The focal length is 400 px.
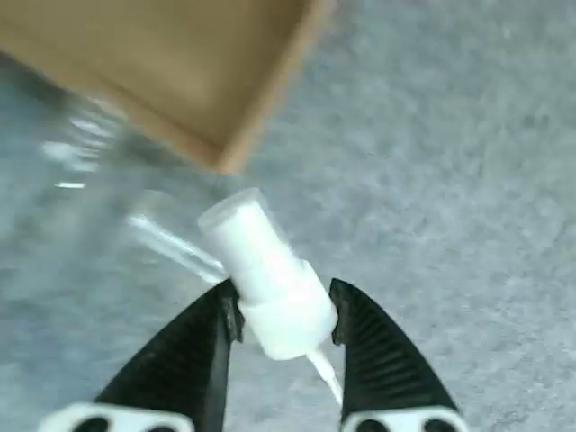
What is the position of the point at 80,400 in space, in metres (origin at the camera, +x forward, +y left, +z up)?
(0.245, 0.131, -0.111)

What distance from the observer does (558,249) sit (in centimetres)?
23.8

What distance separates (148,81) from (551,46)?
0.664ft

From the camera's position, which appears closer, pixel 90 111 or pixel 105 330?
pixel 90 111

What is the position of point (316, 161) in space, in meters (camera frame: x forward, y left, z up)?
(0.214, -0.009, 0.029)

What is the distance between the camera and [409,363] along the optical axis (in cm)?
9.2

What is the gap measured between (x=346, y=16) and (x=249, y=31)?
47mm

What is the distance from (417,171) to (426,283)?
2.66 inches

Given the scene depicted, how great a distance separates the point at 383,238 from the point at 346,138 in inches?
2.40

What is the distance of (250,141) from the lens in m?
0.17

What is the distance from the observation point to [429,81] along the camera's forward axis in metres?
0.21

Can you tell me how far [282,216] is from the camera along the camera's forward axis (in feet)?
0.73

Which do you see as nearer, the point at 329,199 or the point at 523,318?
the point at 329,199

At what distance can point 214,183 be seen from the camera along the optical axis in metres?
0.21

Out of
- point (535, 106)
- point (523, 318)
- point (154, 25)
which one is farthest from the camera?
point (523, 318)

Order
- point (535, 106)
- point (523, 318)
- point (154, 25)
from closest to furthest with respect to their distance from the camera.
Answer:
point (154, 25), point (535, 106), point (523, 318)

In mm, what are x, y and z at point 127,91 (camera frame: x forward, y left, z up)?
(196, 82, 60)

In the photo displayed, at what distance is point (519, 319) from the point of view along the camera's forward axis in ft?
0.82

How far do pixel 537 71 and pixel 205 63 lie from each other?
0.553 ft

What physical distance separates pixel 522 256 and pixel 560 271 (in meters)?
0.03

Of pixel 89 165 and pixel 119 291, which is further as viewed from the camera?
pixel 119 291

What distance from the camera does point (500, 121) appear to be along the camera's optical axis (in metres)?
0.21

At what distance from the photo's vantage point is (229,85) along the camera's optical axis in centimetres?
19.9
